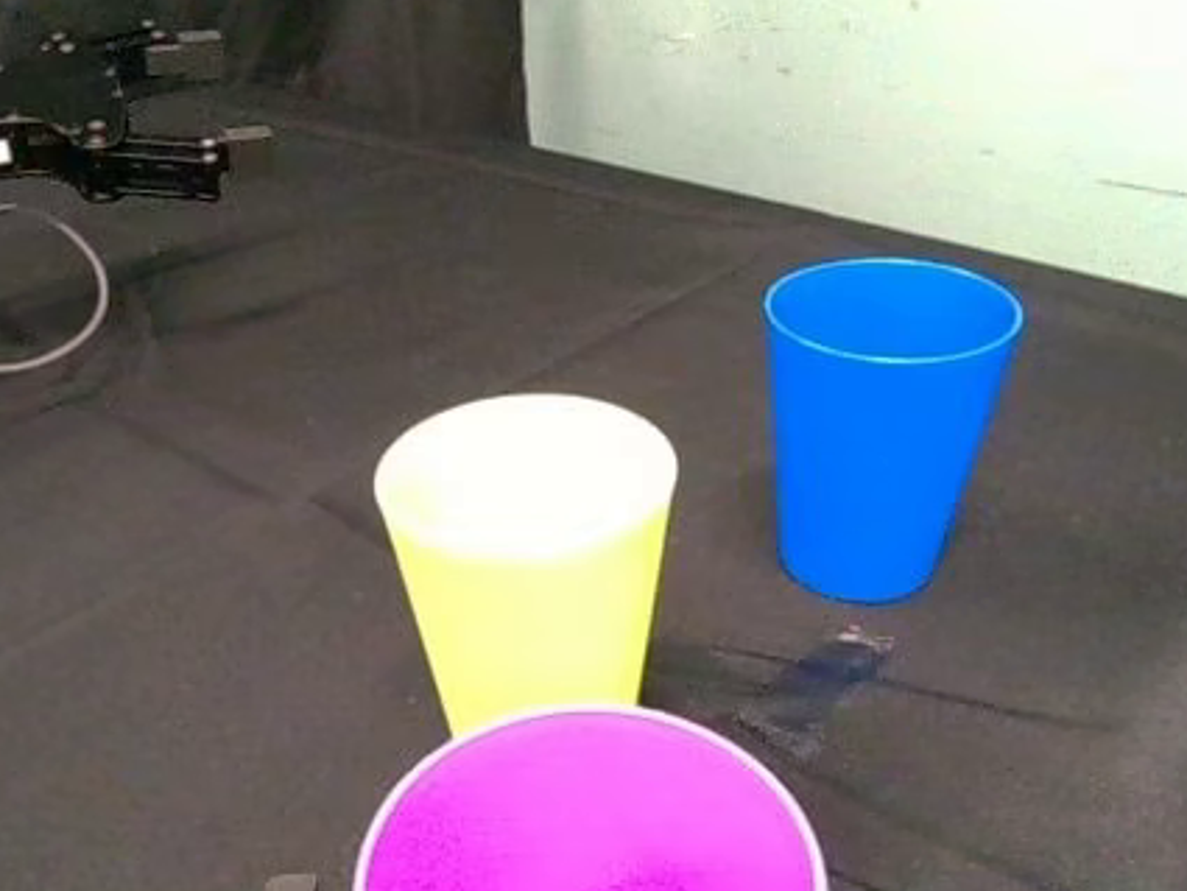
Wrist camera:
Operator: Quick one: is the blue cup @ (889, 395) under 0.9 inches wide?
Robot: nope
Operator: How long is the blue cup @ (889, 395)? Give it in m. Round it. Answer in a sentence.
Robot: At full length, the blue cup @ (889, 395) measures close to 0.09 metres.
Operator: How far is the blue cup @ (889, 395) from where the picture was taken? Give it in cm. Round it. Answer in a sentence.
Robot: Measured from the camera, the blue cup @ (889, 395) is 27 centimetres away.
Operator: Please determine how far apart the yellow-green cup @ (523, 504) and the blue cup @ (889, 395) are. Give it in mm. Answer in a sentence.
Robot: The segment joining the yellow-green cup @ (523, 504) and the blue cup @ (889, 395) has a length of 94 millimetres.
